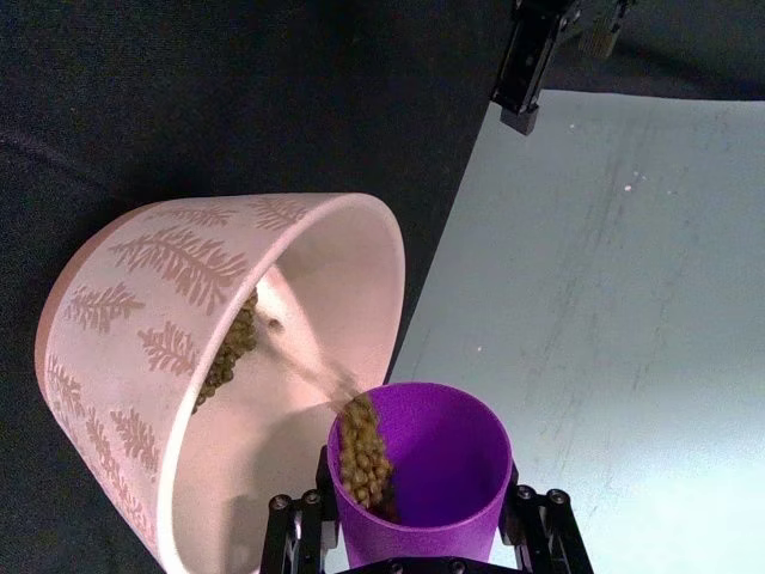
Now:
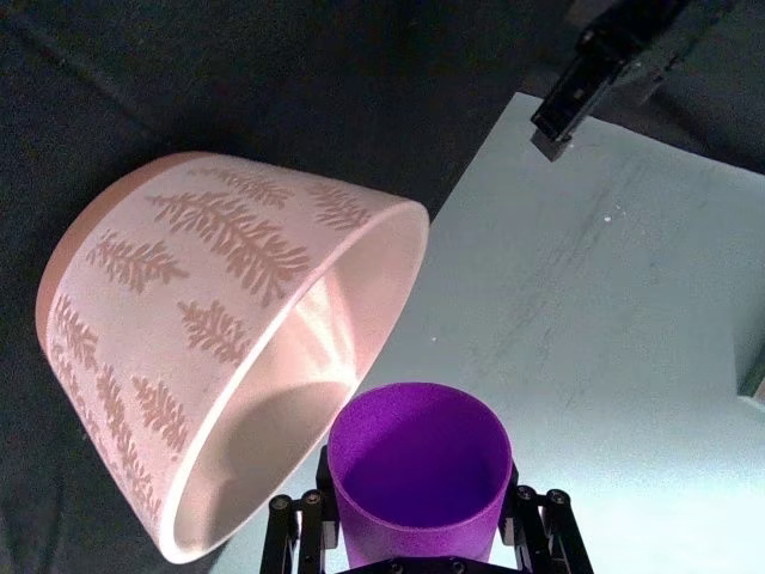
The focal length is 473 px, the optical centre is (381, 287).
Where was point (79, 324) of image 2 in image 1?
[66, 377]
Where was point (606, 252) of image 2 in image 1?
[635, 222]
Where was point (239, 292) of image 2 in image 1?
[187, 308]
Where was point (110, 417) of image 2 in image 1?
[102, 457]
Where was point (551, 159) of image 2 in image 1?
[525, 133]
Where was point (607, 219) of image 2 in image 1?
[628, 188]
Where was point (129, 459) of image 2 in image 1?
[123, 494]
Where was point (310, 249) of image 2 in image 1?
[247, 253]
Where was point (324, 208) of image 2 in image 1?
[264, 216]
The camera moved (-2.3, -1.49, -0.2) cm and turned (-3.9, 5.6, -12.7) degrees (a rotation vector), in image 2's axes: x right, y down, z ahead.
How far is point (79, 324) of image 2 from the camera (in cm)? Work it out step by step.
Same point in image 1: (66, 377)
Lens distortion: small
Corrected for the turn = (66, 377) rotated by (3.9, -5.6, 12.7) degrees = (-13, 268)
Disparity in x = -13 - 79 = -92 px
Pixels from centre = -13 - 381 = -394 px
Depth = (focal length × move right - pixels from centre × move ahead) / disparity = (473 × (-2.3) - (-394) × (-0.2)) / (-92) = (-1087.9 - 78.8) / (-92) = -1166.7 / (-92) = 12.7 cm
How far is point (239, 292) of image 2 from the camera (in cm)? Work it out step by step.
Same point in image 1: (187, 308)
Lens distortion: small
Corrected for the turn = (187, 308) rotated by (3.9, -5.6, 12.7) degrees = (134, 226)
Disparity in x = 134 - 239 = -105 px
Pixels from centre = 134 - 381 = -247 px
Depth = (focal length × move right - pixels from centre × move ahead) / disparity = (473 × (-2.3) - (-247) × (-0.2)) / (-105) = (-1087.9 - 49.4) / (-105) = -1137.3 / (-105) = 10.8 cm
